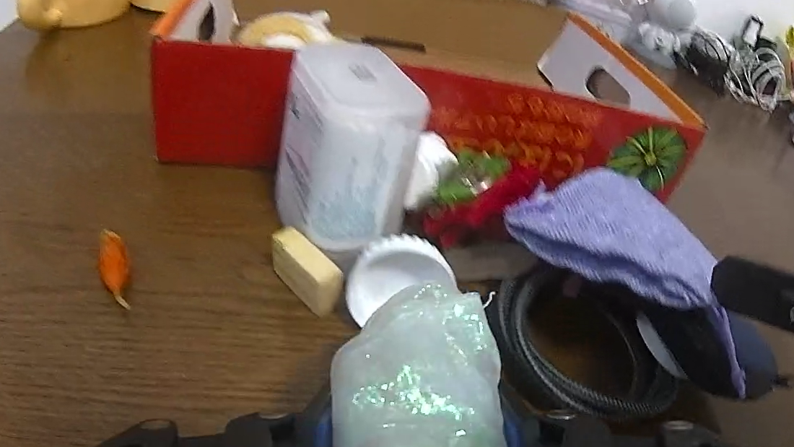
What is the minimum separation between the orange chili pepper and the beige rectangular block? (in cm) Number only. 6.0
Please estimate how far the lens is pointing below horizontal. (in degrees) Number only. 37
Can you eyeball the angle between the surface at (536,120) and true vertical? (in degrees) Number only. 3
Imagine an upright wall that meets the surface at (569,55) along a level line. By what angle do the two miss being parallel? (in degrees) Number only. 11
